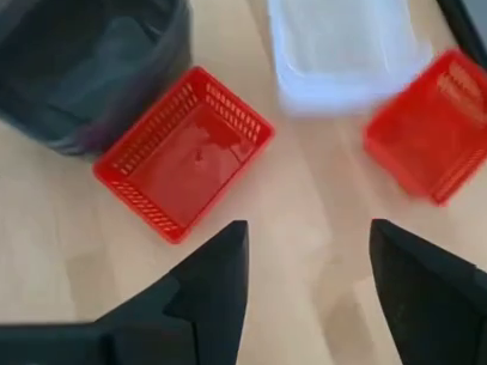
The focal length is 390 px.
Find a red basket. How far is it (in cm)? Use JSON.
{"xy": [169, 169], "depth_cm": 44.6}
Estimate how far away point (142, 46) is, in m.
0.448
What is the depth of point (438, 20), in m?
0.506
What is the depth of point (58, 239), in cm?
42.7
